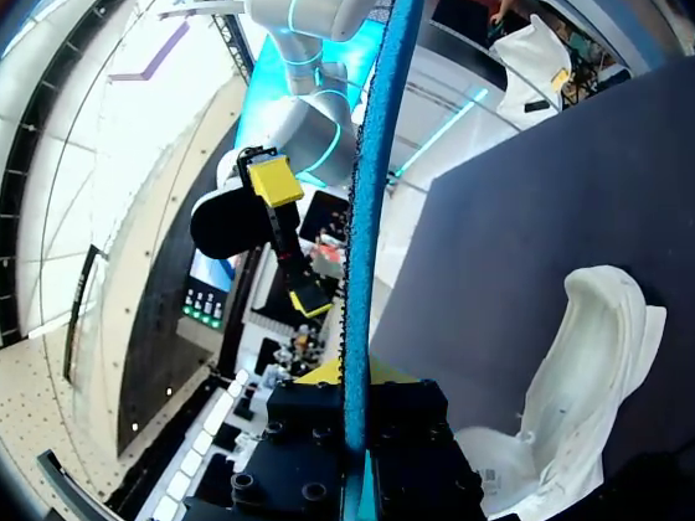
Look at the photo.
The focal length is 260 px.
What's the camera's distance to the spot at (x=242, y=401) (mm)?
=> 5862 mm.
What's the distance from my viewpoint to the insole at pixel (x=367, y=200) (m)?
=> 0.057 m.
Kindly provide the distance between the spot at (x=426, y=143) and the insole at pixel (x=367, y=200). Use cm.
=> 476.3 cm.
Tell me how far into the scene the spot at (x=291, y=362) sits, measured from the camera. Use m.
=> 6.577 m.
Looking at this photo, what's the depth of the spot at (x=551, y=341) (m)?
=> 0.238 m.
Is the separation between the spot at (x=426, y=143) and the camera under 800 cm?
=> Yep.
